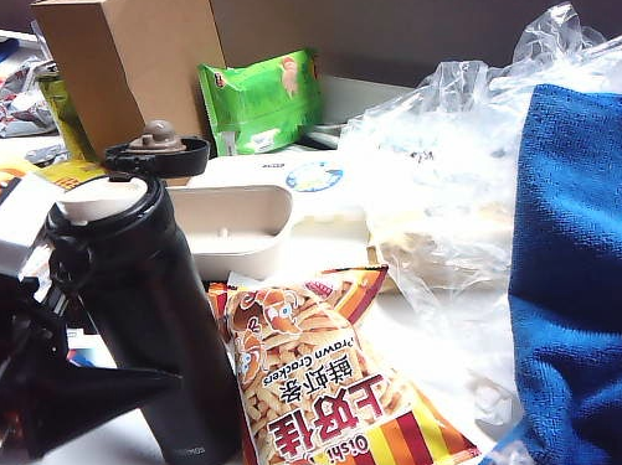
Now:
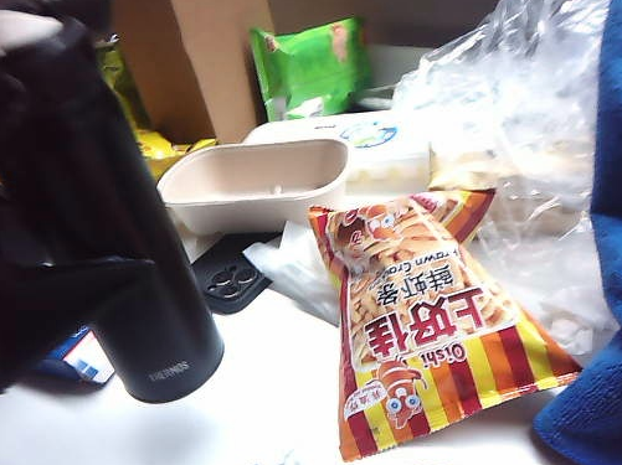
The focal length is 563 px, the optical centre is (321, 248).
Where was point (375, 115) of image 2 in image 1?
[322, 156]
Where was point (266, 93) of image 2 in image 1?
[214, 127]
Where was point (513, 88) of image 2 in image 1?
[450, 147]
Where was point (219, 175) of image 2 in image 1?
hidden
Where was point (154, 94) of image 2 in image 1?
[99, 129]
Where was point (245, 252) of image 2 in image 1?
hidden
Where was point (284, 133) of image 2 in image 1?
[231, 175]
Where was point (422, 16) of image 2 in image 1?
[372, 52]
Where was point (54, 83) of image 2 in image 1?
moved
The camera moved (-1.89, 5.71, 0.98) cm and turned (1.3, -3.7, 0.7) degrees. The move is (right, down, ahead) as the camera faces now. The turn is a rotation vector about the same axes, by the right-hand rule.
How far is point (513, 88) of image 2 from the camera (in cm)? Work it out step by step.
Same point in image 1: (450, 147)
Lens distortion: small
Corrected for the turn = (450, 147) rotated by (-1.3, 3.7, -0.7) degrees = (487, 157)
Parallax in y = 157 - 88 = 69 px
Pixels from centre = 157 - 248 = -91 px
Depth = (focal length * move down - pixels from centre * move ahead) / parallax = (563 * 5.71 - (-91) * 0.98) / 69 = (3214.73 - (-89.18)) / 69 = 3303.91 / 69 = 47.9 cm
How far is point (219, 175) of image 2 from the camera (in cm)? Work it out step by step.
Same point in image 1: hidden, so can't triangulate
Depth: about 59.1 cm
